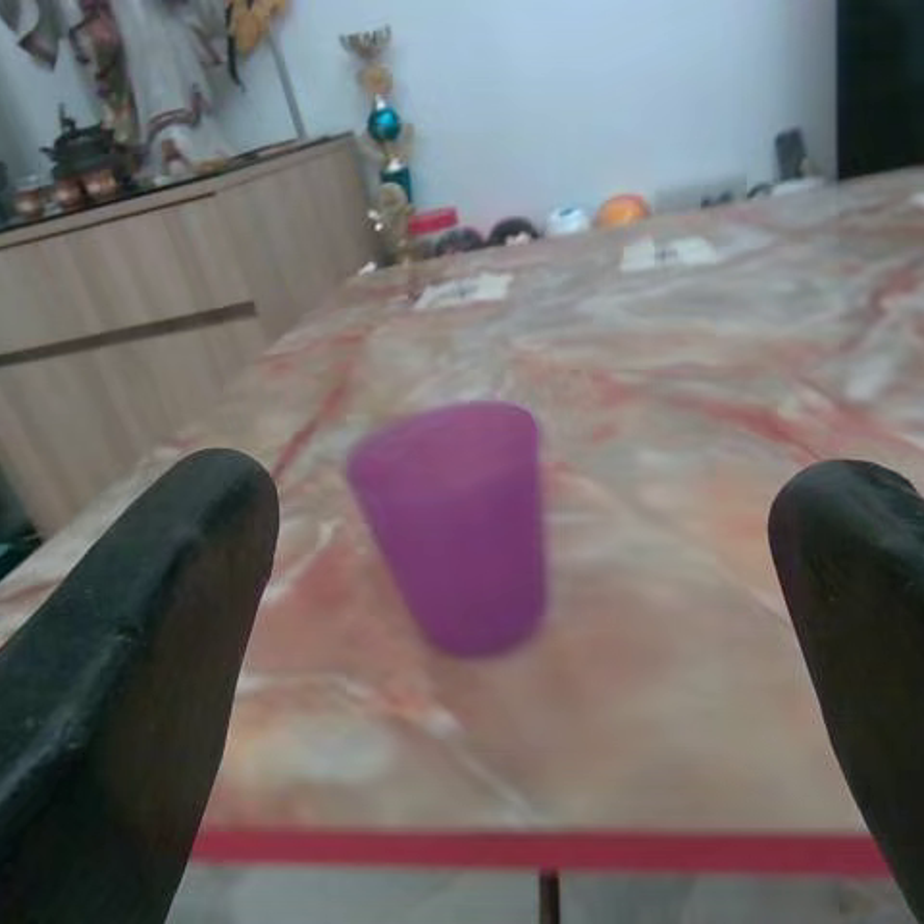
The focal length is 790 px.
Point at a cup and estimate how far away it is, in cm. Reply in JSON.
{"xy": [453, 522], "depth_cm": 25.3}
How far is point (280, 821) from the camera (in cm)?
24.7
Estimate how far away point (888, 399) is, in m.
0.411
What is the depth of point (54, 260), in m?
1.119
